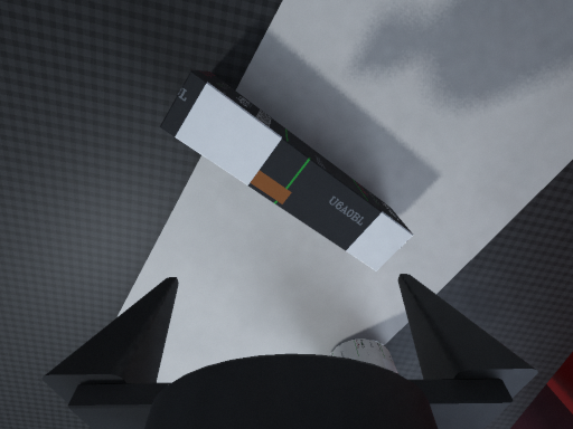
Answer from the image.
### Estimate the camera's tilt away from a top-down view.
24 degrees

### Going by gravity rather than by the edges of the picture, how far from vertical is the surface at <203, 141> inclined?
90 degrees

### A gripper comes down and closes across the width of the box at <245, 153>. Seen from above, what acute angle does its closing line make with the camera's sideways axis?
51 degrees

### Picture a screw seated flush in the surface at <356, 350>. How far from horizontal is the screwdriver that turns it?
0 degrees

